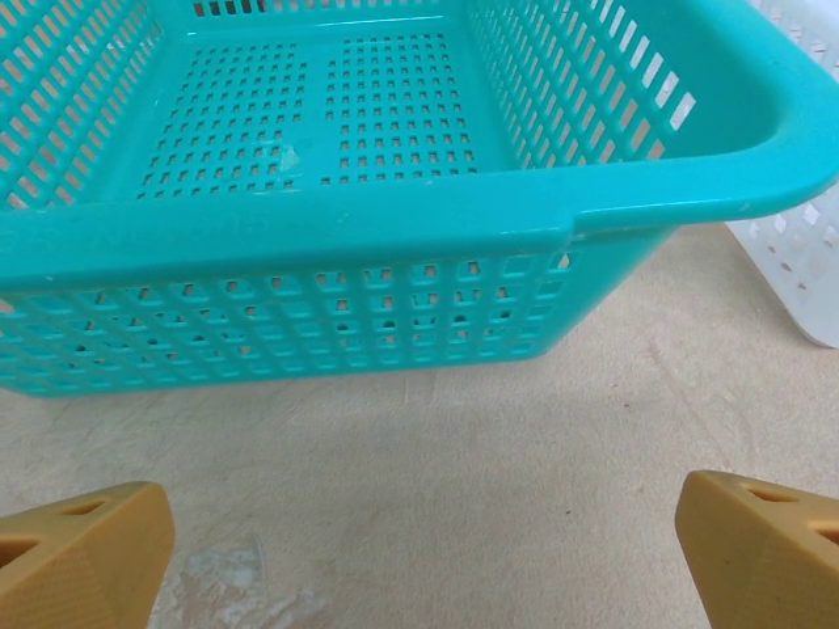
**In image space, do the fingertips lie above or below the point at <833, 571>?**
above

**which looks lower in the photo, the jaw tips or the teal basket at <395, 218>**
the jaw tips

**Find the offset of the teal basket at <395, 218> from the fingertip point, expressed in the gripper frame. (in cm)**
left by 0 centimeters, up by 5 centimeters and forward by 1 centimeter

